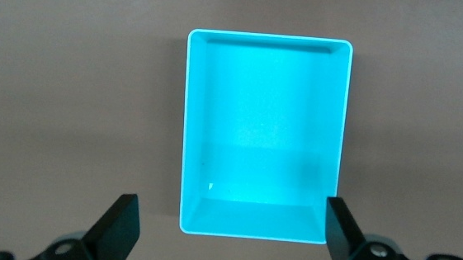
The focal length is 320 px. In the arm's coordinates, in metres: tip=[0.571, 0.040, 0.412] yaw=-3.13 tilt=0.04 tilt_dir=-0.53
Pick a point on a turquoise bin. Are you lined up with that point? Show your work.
Turquoise bin: at (266, 98)
Spot straight below the gripper: (256, 98)
Offset right in the picture: about 0.018 m
Offset up in the picture: about -0.001 m
Picture right, in the arm's axes = (cos(yaw), sin(yaw)) = (cos(-3.13), sin(-3.13)) = (-1.000, -0.012)
Picture up, in the arm's axes = (-sin(yaw), cos(yaw)) = (0.012, -1.000)
Move = offset right * picture right + offset up * picture up = 0.018 * (-1.000, -0.012) + (-0.001) * (0.012, -1.000) = (-0.018, 0.001) m
New position = tip + move = (0.571, 0.040) + (-0.018, 0.001) = (0.553, 0.041) m
Length of the move = sqrt((-0.018)^2 + 0.001^2) = 0.018 m
Lined up (within 0.02 m)? 0.018 < 0.02, so yes
